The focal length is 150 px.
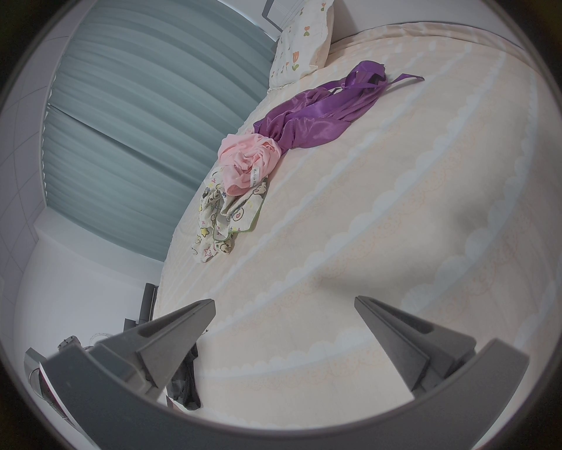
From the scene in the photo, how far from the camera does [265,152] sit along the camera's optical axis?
0.877ft

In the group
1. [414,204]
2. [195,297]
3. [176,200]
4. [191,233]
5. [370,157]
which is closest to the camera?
[414,204]

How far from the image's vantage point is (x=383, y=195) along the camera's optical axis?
12.2cm

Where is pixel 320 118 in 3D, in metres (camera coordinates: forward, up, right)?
(0.194, 0.159, 0.059)

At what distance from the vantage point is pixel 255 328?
16.6 cm

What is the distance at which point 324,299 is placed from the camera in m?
0.126

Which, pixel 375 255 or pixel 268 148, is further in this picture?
pixel 268 148

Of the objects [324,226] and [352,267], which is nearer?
[352,267]

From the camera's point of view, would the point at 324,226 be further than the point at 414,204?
Yes

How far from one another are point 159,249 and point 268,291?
274.7 centimetres

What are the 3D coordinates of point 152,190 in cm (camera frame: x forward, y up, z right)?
(142.5, 40.6, -150.2)

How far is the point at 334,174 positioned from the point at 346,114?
10.0 centimetres

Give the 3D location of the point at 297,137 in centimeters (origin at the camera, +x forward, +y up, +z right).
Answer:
(23.8, 15.0, 2.9)

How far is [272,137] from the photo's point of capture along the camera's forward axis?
0.289 metres

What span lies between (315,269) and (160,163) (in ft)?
6.002

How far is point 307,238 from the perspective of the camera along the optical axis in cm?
16.8

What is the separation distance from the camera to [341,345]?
0.097m

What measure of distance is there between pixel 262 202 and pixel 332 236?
0.158 metres

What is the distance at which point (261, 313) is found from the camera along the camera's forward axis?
170 millimetres

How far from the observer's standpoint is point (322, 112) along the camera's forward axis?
0.631 feet

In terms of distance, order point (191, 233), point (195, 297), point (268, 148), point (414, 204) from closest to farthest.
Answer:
point (414, 204) < point (268, 148) < point (195, 297) < point (191, 233)

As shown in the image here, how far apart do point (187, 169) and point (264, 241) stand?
1.633 m

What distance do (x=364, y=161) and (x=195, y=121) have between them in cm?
156.3
